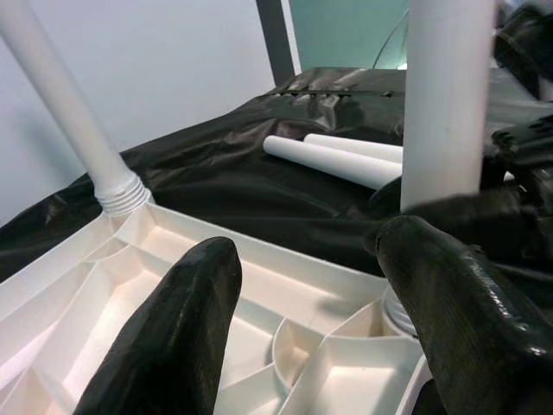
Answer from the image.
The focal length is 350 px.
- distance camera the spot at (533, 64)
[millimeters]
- About 147 millimeters.
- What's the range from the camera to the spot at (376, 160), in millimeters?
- It's 331 millimeters away.
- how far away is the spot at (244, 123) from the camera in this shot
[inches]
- I'd say 19.4 inches.
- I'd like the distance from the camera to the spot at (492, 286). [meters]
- The spot at (492, 286) sits about 0.063 meters away.
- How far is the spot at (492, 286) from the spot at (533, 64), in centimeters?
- My estimate is 13.3 centimeters.
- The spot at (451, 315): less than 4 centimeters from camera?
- no
